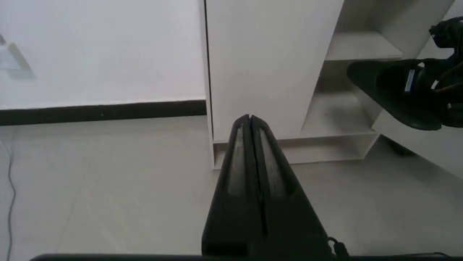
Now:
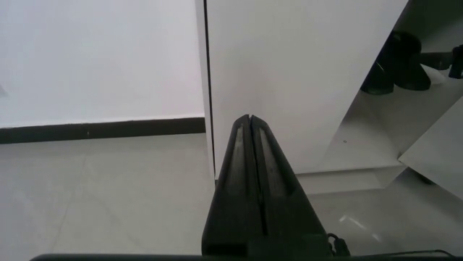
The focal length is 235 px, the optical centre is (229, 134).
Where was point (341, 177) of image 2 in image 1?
[324, 150]
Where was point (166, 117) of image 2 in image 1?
[171, 99]
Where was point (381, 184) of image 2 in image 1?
[359, 155]
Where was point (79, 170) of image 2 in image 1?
[94, 146]
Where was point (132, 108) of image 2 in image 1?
[141, 91]
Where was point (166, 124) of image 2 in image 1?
[171, 106]
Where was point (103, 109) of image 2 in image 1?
[116, 92]
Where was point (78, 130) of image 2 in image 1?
[93, 111]
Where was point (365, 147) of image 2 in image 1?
[342, 119]
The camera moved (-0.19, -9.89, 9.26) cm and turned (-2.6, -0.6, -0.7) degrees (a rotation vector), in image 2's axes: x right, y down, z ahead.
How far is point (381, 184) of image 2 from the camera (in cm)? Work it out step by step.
Same point in image 1: (359, 155)
Lens distortion: small
Without the rotation = (359, 155) rotated by (2.6, 0.6, 0.7) degrees = (362, 146)
Shift in y = 146 − 184 = -38 px
Pixels from centre = 146 − 134 = 12 px
Depth = (focal length × move down − pixels from centre × move ahead) ÷ shift = (235 × (-9.89) − 12 × 9.26) ÷ (-38) = (-2324.15 − 111.12) ÷ (-38) = -2435.27 ÷ (-38) = 64.1 cm
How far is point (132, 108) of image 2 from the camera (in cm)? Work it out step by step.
Same point in image 1: (141, 91)
Lens distortion: small
Without the rotation = (141, 91) rotated by (2.6, 0.6, 0.7) degrees = (144, 79)
Shift in y = 79 − 108 = -29 px
Pixels from centre = 79 − 134 = -55 px
Depth = (focal length × move down − pixels from centre × move ahead) ÷ shift = (235 × (-9.89) − (-55) × 9.26) ÷ (-29) = (-2324.15 − (-509.3)) ÷ (-29) = -1814.85 ÷ (-29) = 62.6 cm
